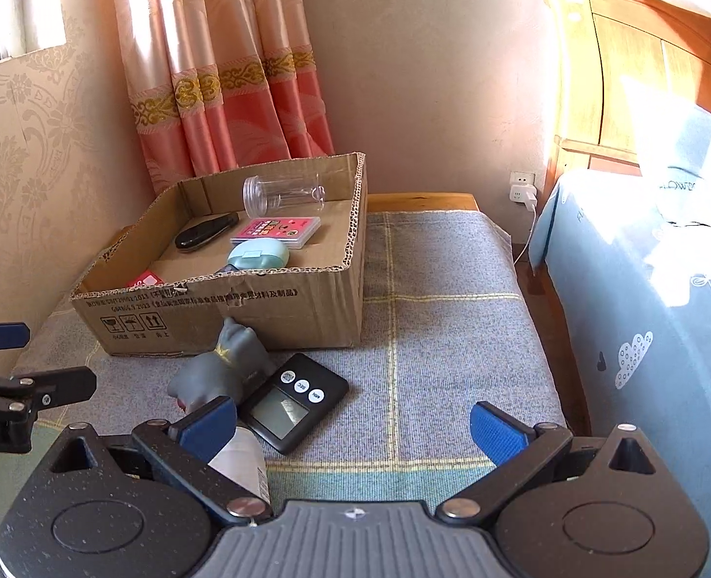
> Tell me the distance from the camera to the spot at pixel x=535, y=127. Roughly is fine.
About 38 in.
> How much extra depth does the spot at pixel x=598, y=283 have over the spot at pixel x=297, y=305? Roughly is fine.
About 16 in.
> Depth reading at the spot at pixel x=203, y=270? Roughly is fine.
About 14 in.
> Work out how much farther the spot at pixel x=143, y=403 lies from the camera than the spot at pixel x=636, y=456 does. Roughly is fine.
About 7 in.
